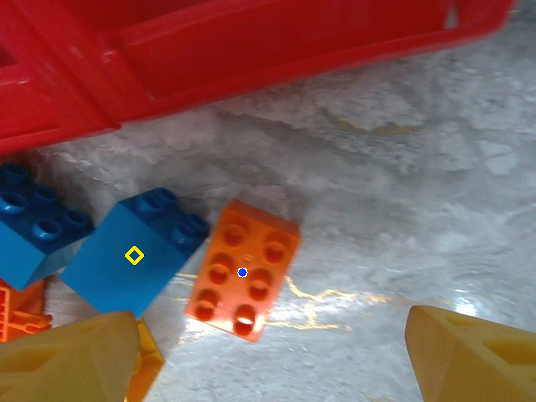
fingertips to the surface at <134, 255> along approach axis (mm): 26
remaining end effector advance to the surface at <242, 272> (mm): 32
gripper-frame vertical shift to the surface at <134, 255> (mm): up 6
